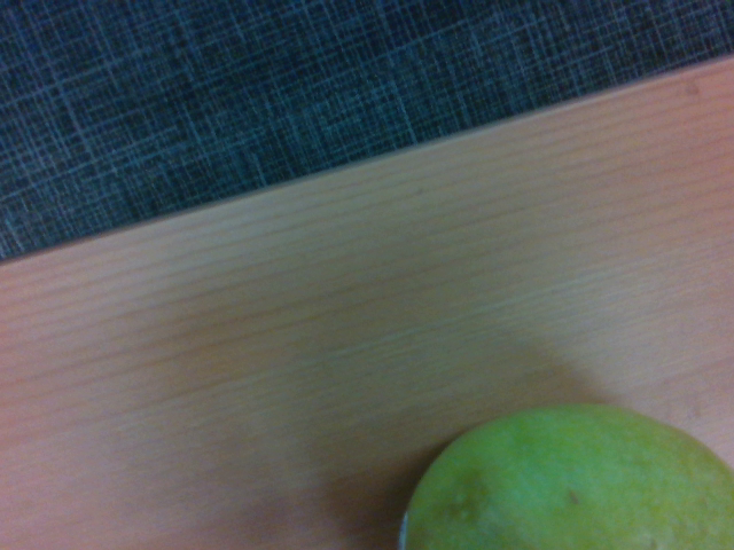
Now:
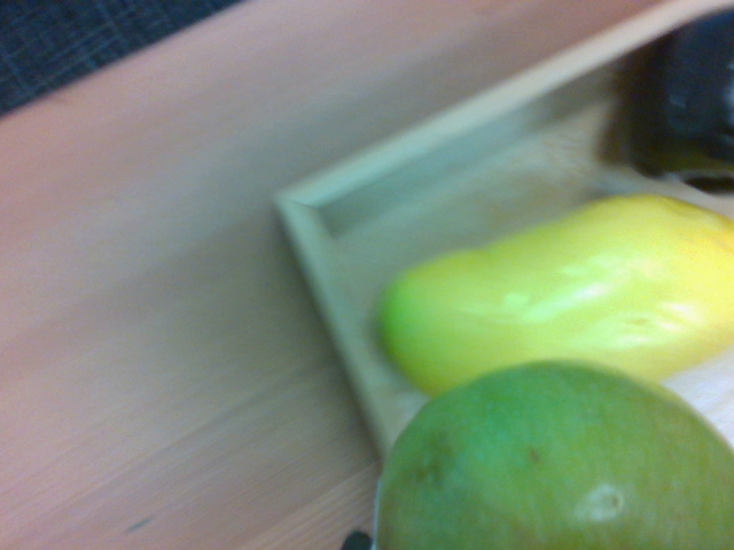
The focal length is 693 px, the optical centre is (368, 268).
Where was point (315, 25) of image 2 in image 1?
out of view
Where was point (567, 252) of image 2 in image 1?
out of view
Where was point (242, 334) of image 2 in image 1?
out of view
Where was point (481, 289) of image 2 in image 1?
out of view
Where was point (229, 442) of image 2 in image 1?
out of view
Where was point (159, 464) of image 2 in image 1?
out of view
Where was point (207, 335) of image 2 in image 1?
out of view
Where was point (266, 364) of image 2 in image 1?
out of view
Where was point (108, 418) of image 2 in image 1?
out of view
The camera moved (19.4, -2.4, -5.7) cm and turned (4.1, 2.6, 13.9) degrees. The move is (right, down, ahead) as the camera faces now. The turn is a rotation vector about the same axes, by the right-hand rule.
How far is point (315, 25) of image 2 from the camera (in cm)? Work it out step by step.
Same point in image 1: out of view, so can't triangulate
Depth ≈ 23.4 cm
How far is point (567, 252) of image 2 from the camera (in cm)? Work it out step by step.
Same point in image 1: out of view, so can't triangulate
Depth ≈ 18.8 cm
